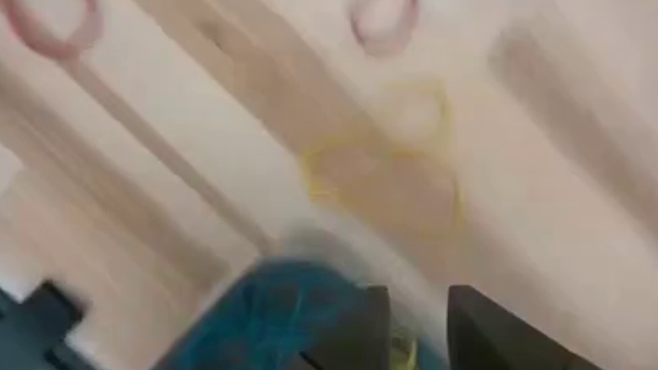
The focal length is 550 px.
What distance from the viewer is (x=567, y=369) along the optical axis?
0.224ft

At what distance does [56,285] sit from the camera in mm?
268

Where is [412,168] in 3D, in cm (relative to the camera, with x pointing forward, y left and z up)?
(25.7, -4.0, 0.7)

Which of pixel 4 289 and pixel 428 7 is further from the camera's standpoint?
pixel 4 289

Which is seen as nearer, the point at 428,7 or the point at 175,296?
the point at 428,7

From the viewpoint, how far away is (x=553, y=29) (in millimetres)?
247

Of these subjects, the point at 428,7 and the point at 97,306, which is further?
the point at 97,306

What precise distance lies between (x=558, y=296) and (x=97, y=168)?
228 mm

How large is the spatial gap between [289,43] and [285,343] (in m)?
0.13

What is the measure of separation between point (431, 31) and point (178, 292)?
16.9cm

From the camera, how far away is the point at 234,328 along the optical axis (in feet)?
0.82

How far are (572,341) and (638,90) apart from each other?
12.6 cm

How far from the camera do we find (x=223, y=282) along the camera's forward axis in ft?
0.87

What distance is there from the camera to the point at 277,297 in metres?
0.26

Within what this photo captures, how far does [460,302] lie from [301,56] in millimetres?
175

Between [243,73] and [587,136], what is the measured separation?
16.2 cm

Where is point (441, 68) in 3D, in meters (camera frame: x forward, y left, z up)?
(0.250, -0.052, 0.052)

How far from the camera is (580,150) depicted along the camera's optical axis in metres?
0.25

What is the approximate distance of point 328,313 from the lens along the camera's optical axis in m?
0.25

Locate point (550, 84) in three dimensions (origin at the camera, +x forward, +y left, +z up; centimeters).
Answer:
(25.0, -10.2, 4.6)

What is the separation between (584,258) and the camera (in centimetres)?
26.1
